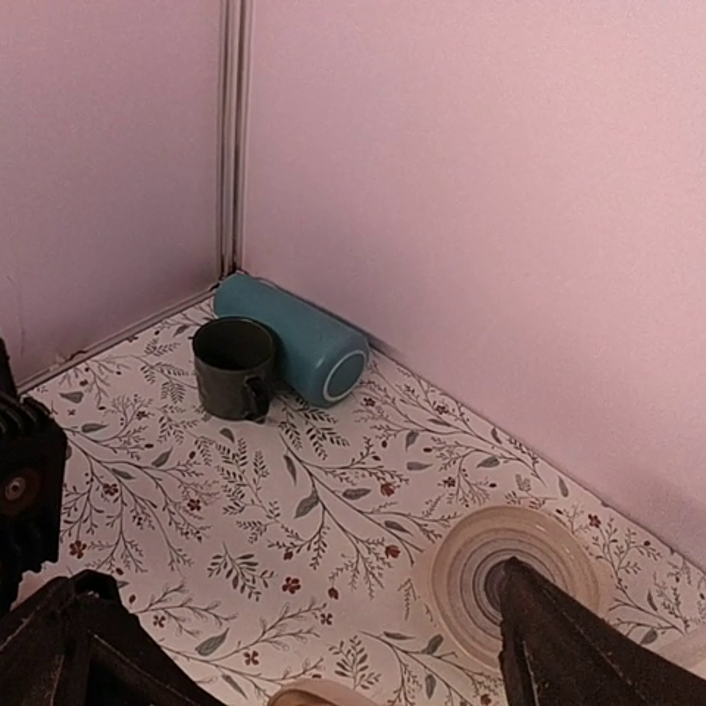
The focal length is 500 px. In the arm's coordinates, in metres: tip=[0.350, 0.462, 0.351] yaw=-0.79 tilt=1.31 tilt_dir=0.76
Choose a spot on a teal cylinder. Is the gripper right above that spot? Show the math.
Teal cylinder: pixel (324, 353)
Spot straight below the gripper: below the picture
Error right in the picture ≈ 0.058 m
Error up in the picture ≈ 0.372 m
Picture right, in the arm's axes = (cos(yaw), sin(yaw)) = (cos(-0.79), sin(-0.79)) = (0.704, -0.710)
Picture up, in the arm's axes = (-sin(yaw), cos(yaw)) = (0.710, 0.704)
Move = error right * picture right + error up * picture up = 0.058 * (0.704, -0.710) + 0.372 * (0.710, 0.704) = (0.305, 0.221) m
Target = tip + move = (0.350, 0.462) + (0.305, 0.221) = (0.655, 0.683) m
Length of the move = sqrt(0.305^2 + 0.221^2) = 0.377 m
Lined up (within 0.02 m)? 0.377 >= 0.02, so no
